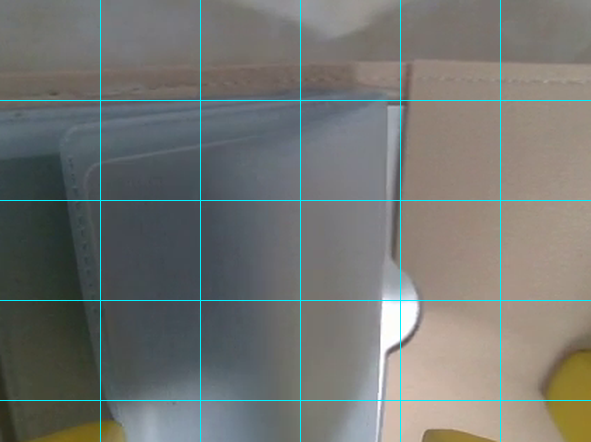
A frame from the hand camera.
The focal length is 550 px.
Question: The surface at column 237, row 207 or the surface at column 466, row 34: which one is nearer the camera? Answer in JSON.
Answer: {"answer": "surface at column 237, row 207"}

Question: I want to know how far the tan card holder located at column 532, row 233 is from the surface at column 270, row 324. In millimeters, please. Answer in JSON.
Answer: {"answer_mm": 55}

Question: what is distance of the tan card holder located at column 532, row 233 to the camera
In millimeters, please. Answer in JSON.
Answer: {"answer_mm": 111}

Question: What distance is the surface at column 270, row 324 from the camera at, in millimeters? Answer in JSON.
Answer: {"answer_mm": 102}

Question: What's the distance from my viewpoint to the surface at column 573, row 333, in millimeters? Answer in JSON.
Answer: {"answer_mm": 114}

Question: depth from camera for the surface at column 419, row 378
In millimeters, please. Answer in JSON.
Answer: {"answer_mm": 128}

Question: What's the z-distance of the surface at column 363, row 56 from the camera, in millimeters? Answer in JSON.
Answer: {"answer_mm": 115}

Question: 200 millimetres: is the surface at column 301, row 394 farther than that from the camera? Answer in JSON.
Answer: {"answer": false}

